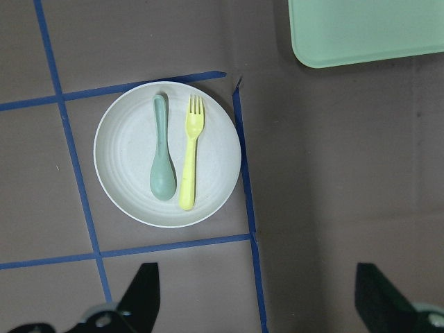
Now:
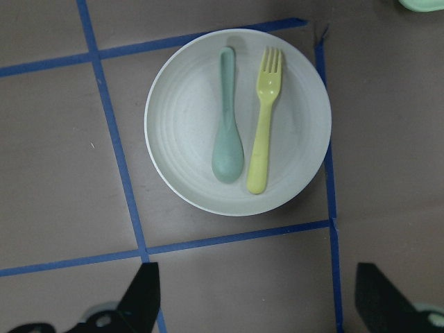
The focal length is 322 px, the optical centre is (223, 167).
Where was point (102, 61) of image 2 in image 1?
[65, 102]
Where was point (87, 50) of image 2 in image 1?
[54, 94]
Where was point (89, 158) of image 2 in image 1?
[55, 178]
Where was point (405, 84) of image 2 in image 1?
[307, 124]
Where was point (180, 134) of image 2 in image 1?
[126, 160]
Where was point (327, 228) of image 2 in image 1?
[249, 240]
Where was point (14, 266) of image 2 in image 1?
out of view
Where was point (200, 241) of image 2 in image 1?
[143, 247]
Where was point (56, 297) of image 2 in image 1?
[27, 289]
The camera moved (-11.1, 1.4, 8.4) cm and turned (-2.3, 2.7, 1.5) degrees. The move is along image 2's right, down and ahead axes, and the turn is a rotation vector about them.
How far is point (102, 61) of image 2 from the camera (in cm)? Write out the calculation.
Same point in image 1: (65, 102)
Lens distortion: small
With the camera's turn undone = (65, 102) rotated by (2.3, -2.7, -1.5) degrees = (42, 91)
Parallax in x = 42 - 102 = -60 px
Pixels from centre = 42 - 223 = -181 px
Depth = (focal length * move right - pixels from centre * move ahead) / parallax = (322 * (-11.1) - (-181) * 8.4) / (-60) = (-3574.2 - (-1520.4)) / (-60) = -2053.8 / (-60) = 34.2 cm
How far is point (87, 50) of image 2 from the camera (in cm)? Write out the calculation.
Same point in image 1: (54, 94)
Lens distortion: small
With the camera's turn undone = (54, 94) rotated by (2.3, -2.7, -1.5) degrees = (30, 83)
Parallax in x = 30 - 87 = -57 px
Pixels from centre = 30 - 223 = -193 px
Depth = (focal length * move right - pixels from centre * move ahead) / parallax = (322 * (-11.1) - (-193) * 8.4) / (-57) = (-3574.2 - (-1621.2)) / (-57) = -1953 / (-57) = 34.3 cm
